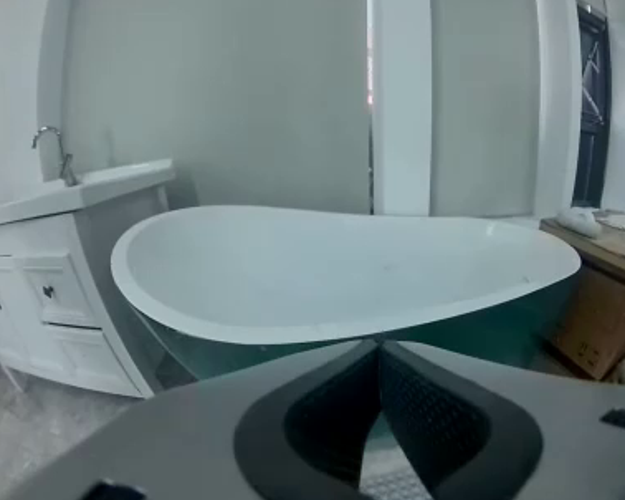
Which is closer to where the photo was taken from, the spot at pixel (x=539, y=269) or the spot at pixel (x=346, y=115)?
Answer:
the spot at pixel (x=539, y=269)
What depth would a depth sensor at the camera report for the spot at pixel (x=372, y=134) in centimetres? No need to be exact. Don't use digits.
Answer:
ninety-eight centimetres
Is the spot at pixel (x=505, y=17) out past 40 centimetres from the camera?
Answer:
yes
What's the camera's distance to the spot at pixel (x=273, y=100) in centimetres? No need to be exact. Don't use digits.
Answer:
ninety-four centimetres
Give the depth of the spot at pixel (x=458, y=247) relative to the camera. Give it in centimetres. No need to be exact. Don't use digits.
Answer:
eighty-nine centimetres
Please report the distance between the lens and the spot at pixel (x=235, y=275). Give it in centimetres. No need to be exact. Don't use digits.
Answer:
seventy-eight centimetres
